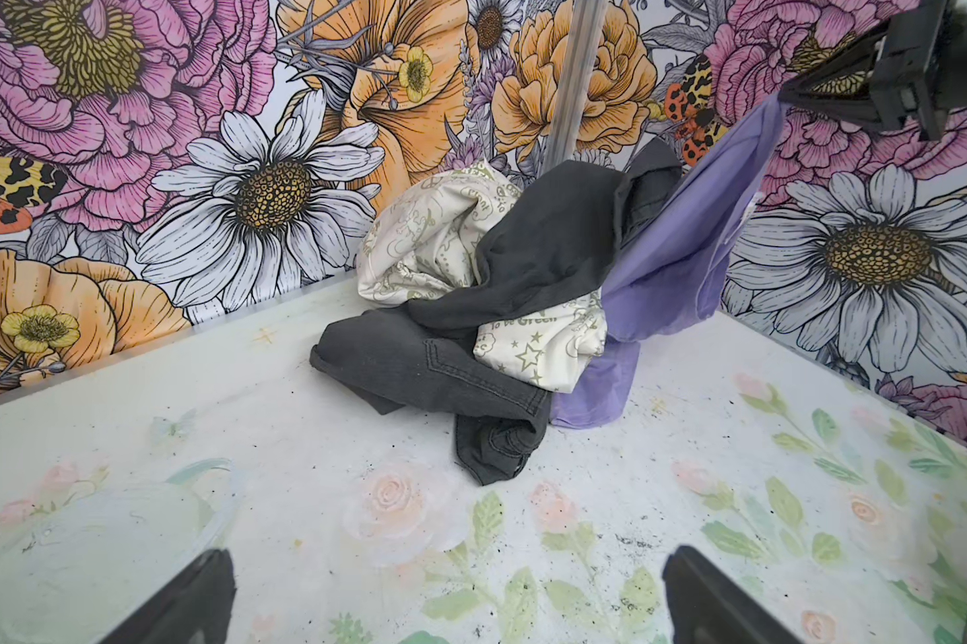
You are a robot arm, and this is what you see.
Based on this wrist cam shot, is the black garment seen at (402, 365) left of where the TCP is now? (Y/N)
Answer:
Y
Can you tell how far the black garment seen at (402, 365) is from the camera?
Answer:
It's about 445 mm away.
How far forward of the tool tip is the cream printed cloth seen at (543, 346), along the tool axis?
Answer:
323 mm.
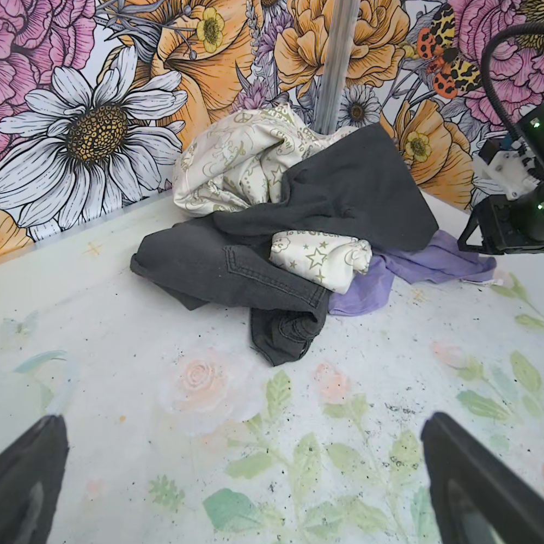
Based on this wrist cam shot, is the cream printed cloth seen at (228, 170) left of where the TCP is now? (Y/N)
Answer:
Y
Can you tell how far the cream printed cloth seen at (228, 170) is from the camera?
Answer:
It's about 522 mm away.
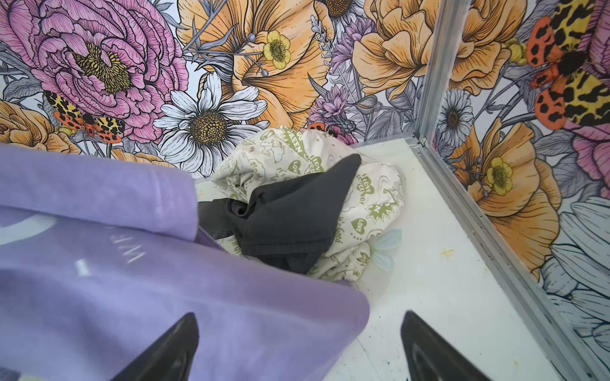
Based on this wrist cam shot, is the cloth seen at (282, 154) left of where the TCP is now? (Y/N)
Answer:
Y
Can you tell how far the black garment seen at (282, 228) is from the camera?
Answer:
It's about 341 mm away.
